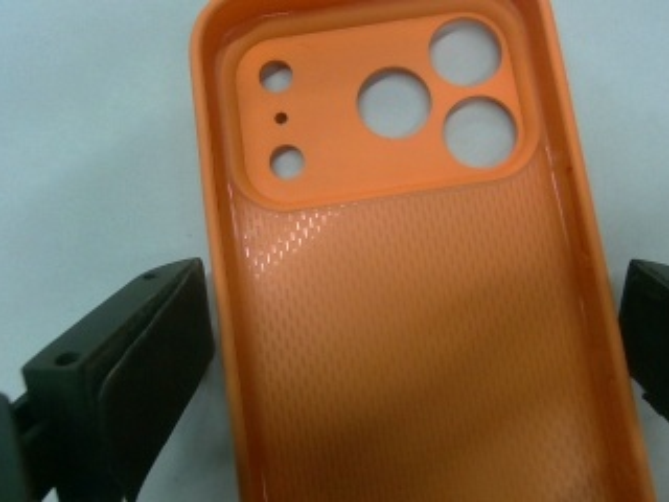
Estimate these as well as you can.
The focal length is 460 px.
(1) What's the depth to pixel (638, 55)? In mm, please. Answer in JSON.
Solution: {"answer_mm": 103}
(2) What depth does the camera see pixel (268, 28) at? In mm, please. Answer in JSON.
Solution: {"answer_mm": 105}
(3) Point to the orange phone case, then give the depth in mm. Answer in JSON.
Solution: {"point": [417, 314], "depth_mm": 96}
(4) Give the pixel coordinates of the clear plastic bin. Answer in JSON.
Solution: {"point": null}
